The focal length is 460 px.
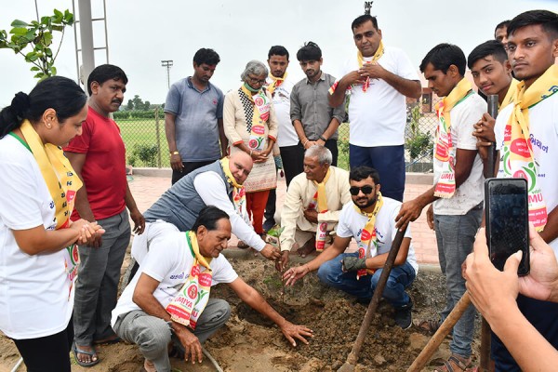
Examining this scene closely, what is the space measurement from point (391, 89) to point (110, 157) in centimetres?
247

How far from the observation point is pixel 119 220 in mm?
3393

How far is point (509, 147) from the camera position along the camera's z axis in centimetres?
212

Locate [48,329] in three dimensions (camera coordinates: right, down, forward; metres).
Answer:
(-1.05, 0.65, 2.12)

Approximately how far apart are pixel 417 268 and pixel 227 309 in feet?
5.20

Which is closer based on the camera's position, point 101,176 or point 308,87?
point 101,176

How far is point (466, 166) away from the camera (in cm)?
286

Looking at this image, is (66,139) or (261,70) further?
(261,70)

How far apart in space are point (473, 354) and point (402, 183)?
1.59m

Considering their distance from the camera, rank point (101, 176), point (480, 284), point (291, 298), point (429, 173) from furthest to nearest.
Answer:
point (429, 173) → point (291, 298) → point (101, 176) → point (480, 284)

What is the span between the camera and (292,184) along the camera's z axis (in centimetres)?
449

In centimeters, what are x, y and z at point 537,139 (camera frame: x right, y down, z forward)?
(112, -20, 201)

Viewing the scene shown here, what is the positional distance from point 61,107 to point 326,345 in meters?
2.50

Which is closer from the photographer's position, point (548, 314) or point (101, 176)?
point (548, 314)

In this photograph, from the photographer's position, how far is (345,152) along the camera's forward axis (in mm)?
11875

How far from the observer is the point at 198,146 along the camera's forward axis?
4.82m

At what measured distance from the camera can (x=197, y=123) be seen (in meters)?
4.80

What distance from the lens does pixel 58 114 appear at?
211 centimetres

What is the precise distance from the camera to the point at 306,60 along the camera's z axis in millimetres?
5012

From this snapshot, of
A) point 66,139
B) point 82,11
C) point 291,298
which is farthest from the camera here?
point 82,11

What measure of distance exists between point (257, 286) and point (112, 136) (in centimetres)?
202

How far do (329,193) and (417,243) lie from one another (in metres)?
1.41

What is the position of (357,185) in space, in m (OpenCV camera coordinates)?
(0.60, 0.00, 3.57)
